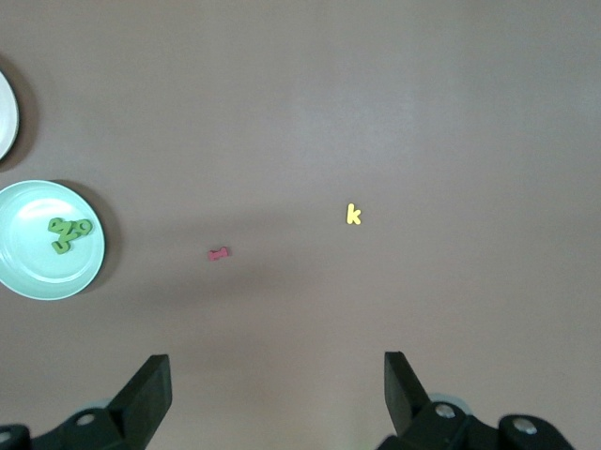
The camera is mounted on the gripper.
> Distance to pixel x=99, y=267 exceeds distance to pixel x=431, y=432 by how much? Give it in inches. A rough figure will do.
About 19 inches
